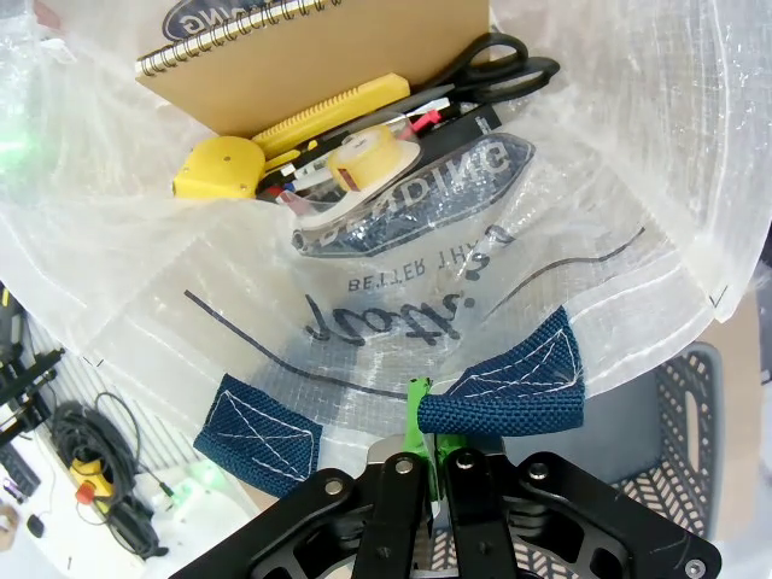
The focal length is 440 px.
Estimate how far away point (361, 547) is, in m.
0.074
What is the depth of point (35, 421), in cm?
68.1
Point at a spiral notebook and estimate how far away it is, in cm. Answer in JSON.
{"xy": [325, 54], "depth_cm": 23.5}
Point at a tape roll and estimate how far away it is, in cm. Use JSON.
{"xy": [368, 158], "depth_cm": 25.4}
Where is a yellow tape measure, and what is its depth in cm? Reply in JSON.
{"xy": [218, 170], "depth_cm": 28.1}
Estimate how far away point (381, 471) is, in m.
0.098
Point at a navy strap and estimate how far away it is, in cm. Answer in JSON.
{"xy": [507, 387], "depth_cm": 11.5}
